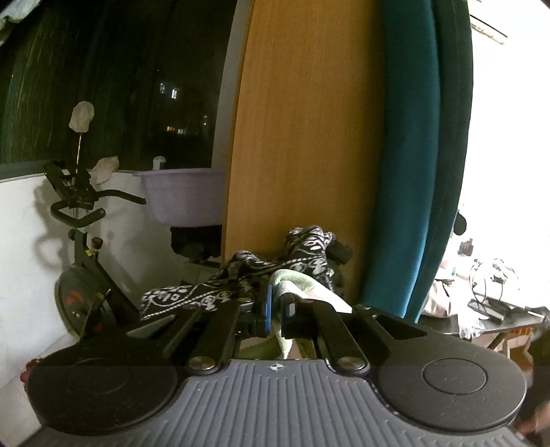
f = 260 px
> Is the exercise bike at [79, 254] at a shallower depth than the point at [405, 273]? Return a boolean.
false
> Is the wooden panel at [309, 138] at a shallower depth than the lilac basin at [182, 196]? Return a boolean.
true
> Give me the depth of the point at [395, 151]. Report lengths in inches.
It's roughly 13.6 in from the lens.
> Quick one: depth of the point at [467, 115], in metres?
The camera is 0.277 m from the point at [467, 115].
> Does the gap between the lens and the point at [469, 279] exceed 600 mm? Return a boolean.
true
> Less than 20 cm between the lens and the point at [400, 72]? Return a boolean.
false
